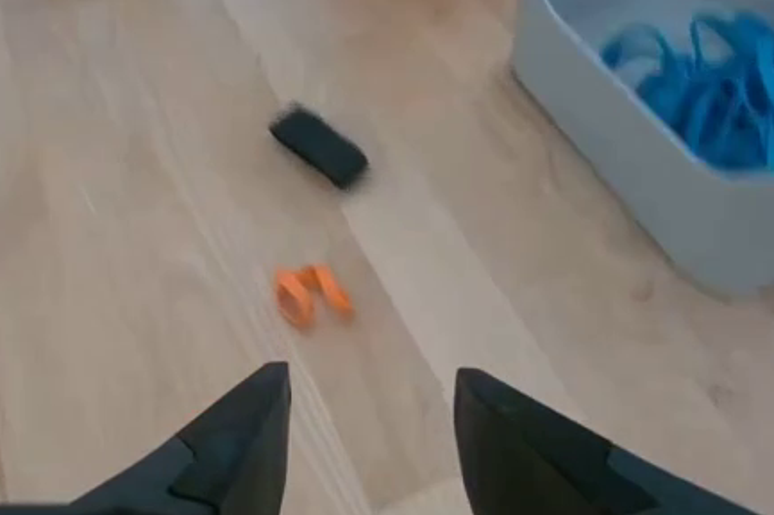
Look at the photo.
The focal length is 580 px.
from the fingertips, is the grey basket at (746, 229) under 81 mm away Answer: no
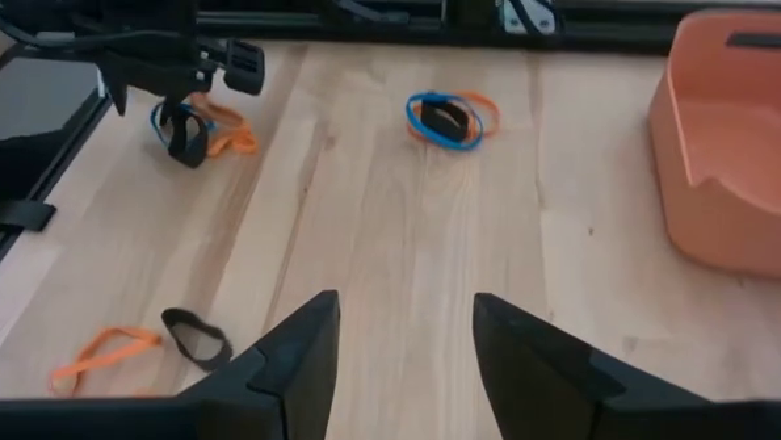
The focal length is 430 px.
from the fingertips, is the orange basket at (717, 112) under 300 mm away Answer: no
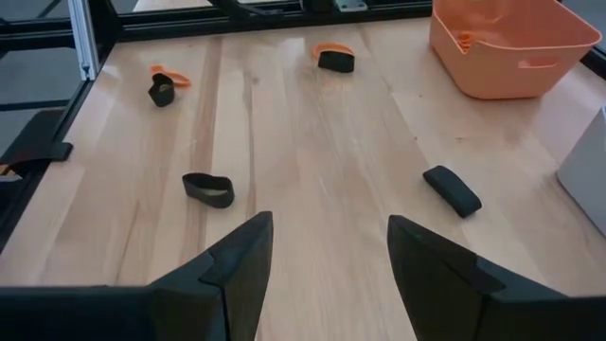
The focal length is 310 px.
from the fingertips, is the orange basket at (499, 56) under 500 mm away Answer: yes
